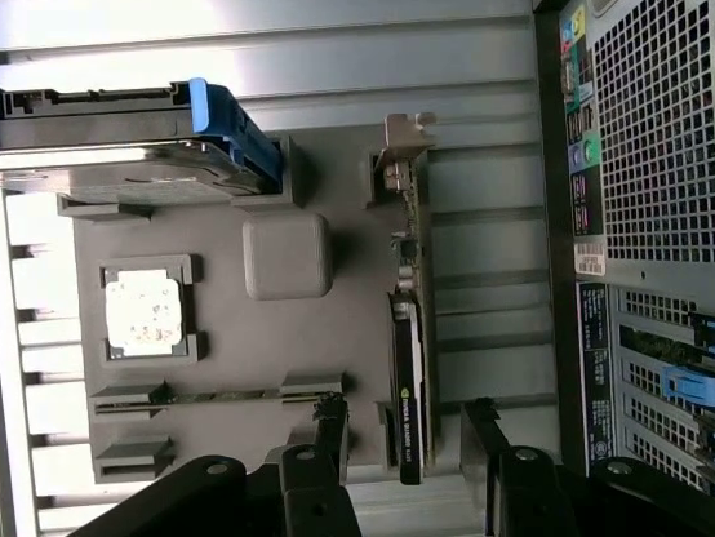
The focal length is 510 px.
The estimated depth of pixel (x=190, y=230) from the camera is 0.31 m.
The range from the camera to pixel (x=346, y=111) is 0.31 m.
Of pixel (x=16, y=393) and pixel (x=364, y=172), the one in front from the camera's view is pixel (x=364, y=172).
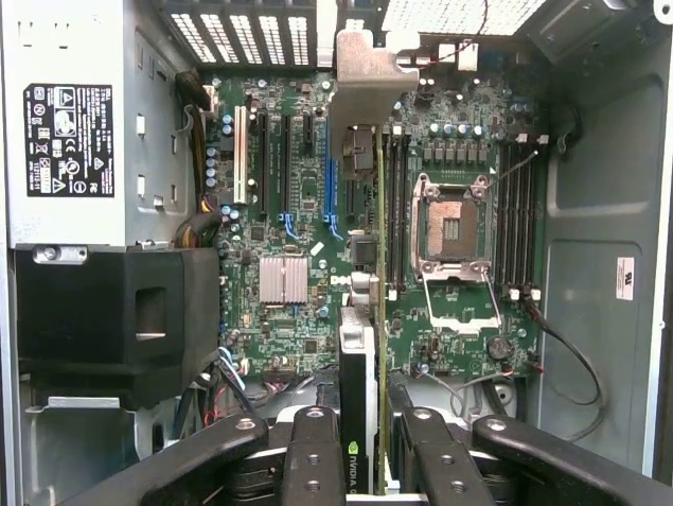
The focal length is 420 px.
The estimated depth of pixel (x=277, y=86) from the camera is 0.38 m.
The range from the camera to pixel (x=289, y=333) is 0.40 m.
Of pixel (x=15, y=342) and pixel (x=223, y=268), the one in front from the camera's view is pixel (x=15, y=342).
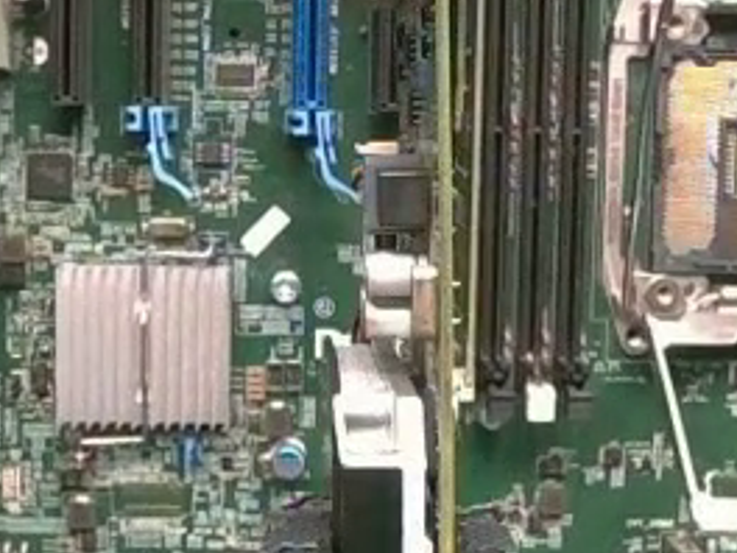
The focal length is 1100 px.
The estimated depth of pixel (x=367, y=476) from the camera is 0.13 m.
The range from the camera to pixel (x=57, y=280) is 0.28 m.
